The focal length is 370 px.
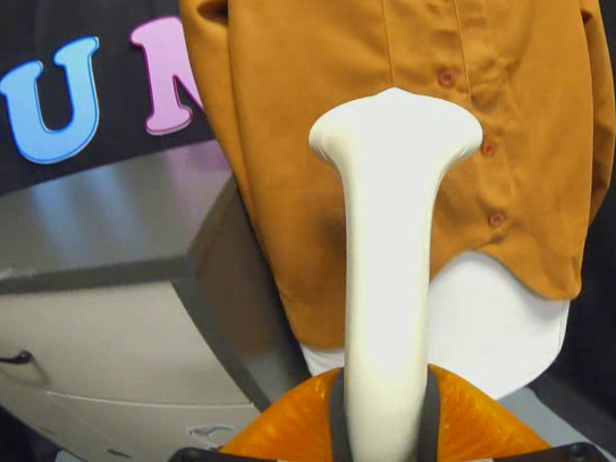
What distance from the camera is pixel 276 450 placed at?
0.085 meters

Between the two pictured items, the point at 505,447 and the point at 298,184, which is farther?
the point at 298,184

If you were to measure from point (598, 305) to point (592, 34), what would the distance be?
76.0cm

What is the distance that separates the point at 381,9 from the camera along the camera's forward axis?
0.882 feet

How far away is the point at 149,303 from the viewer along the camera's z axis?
0.217 meters

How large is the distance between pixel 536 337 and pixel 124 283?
19.18 inches

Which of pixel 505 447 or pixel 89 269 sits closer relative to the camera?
pixel 505 447

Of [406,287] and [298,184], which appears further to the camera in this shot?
[298,184]

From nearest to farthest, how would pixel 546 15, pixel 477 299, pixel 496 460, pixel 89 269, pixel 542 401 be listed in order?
pixel 496 460, pixel 89 269, pixel 546 15, pixel 477 299, pixel 542 401

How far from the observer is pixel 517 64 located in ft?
0.967

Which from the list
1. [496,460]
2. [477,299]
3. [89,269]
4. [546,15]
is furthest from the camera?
[477,299]

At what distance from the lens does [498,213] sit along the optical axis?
0.339 meters

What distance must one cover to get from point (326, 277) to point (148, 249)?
19.0 centimetres

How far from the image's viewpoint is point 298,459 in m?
0.080

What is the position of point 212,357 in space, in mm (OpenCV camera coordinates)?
(-70, 100, 243)

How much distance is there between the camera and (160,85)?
0.747 m

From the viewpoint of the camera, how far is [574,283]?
366 millimetres

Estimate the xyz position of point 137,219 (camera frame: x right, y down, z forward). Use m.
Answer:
(-0.130, -0.008, 0.262)

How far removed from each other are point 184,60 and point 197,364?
2.471ft

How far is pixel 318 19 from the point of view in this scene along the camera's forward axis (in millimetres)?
270

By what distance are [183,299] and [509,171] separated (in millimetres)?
321

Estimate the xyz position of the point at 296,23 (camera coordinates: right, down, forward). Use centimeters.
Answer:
(-1.9, -20.0, 27.0)

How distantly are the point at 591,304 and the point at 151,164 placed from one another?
3.286 ft
